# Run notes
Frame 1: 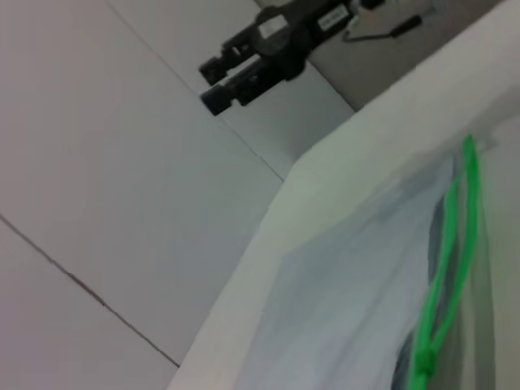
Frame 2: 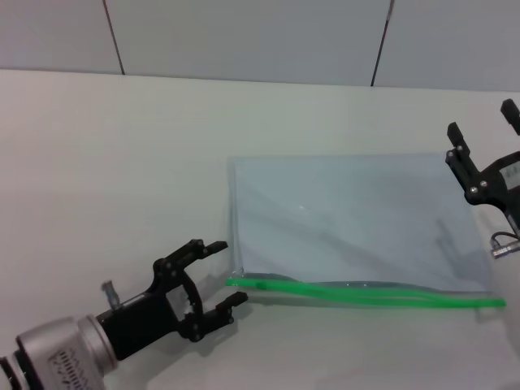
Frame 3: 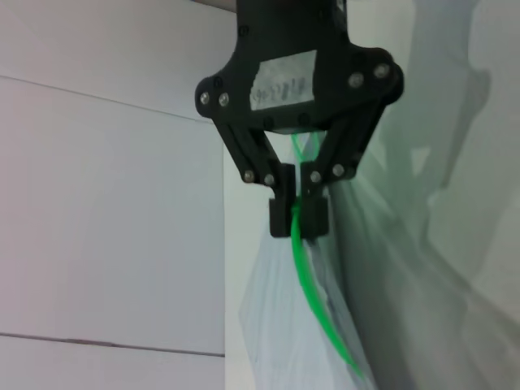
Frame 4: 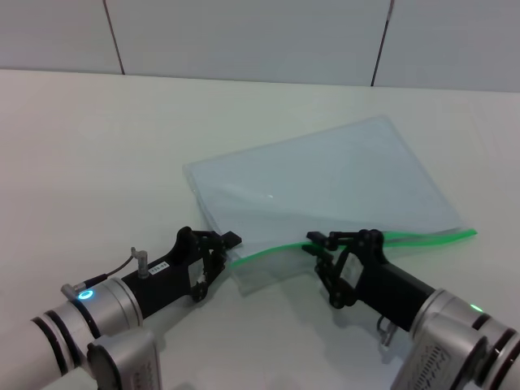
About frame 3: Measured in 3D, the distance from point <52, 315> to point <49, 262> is 6.4 cm.
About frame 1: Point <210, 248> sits 67.7 cm from the camera.
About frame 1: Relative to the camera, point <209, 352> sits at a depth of 52.5 cm.
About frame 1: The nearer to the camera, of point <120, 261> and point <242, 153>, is point <120, 261>.
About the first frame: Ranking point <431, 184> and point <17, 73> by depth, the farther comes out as point <17, 73>.
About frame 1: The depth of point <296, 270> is 50.2 cm.
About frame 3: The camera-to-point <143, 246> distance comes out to 60.4 cm.
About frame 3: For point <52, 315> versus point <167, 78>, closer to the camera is point <52, 315>.
